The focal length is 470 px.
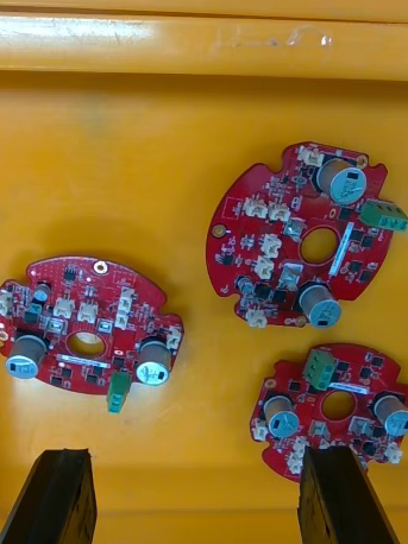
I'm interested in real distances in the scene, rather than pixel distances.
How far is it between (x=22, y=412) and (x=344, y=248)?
0.199m

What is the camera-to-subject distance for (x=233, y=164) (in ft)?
0.680

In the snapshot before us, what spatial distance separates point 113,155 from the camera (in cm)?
20.3

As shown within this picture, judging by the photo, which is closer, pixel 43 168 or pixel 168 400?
pixel 43 168

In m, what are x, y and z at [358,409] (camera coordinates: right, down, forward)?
(0.087, 0.077, 0.269)

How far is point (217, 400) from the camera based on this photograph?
0.269m

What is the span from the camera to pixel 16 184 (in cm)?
20.8

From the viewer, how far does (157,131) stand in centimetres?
20.0

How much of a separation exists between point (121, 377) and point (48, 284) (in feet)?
0.206

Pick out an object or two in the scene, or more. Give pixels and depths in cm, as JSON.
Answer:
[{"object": "board bin", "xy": [200, 149], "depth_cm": 20.4}]

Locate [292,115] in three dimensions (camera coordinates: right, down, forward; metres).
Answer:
(0.038, -0.068, 0.199)

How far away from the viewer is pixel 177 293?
0.776ft

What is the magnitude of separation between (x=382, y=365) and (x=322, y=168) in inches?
4.91

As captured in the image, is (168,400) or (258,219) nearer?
(258,219)

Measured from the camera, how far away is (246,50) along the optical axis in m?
0.129

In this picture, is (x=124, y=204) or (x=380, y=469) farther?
(x=380, y=469)

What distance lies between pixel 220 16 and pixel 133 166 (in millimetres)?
91

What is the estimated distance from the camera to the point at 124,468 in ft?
0.956
